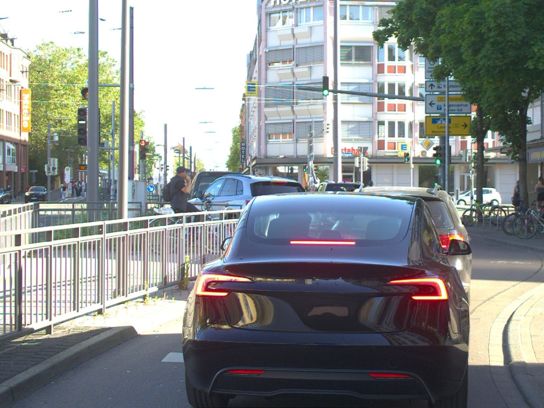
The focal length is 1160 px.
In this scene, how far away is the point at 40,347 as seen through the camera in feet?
31.9

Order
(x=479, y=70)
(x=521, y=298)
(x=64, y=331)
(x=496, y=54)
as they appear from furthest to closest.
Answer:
(x=479, y=70) → (x=496, y=54) → (x=521, y=298) → (x=64, y=331)

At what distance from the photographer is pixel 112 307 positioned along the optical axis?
11.7 m

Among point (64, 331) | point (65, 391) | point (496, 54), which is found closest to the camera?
point (65, 391)

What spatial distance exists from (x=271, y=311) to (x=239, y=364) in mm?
371

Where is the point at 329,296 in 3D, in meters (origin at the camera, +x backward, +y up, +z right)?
(-6.84, -0.54, 0.34)

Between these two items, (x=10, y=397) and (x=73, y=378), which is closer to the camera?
(x=10, y=397)

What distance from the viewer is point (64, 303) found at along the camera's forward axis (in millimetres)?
10505

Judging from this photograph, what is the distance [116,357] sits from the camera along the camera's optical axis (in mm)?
9991

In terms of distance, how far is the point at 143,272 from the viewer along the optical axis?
41.6 ft

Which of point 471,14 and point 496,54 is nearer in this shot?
point 496,54

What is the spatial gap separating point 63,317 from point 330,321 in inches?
167

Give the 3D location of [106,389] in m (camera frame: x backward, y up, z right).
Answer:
(-8.56, -1.35, -1.21)

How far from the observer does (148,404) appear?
7998 mm

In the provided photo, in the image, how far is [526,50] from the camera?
2784 cm

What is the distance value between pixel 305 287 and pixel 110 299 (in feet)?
17.4

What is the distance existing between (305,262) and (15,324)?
5062 millimetres

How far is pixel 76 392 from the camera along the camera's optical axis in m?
8.43

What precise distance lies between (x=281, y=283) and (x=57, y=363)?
9.06 ft

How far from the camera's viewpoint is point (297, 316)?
272 inches

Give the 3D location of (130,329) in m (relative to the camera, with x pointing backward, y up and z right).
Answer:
(-11.03, -1.18, -1.34)

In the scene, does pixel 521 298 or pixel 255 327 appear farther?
pixel 521 298

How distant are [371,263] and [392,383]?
70 cm
